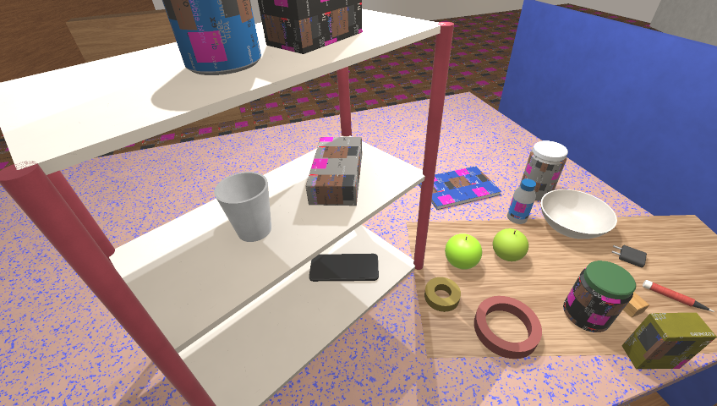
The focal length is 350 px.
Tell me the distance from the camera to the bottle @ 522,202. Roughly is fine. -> 31 inches.
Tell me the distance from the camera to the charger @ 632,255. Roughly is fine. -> 29 inches.
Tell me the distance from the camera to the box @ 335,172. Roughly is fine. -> 21 inches.
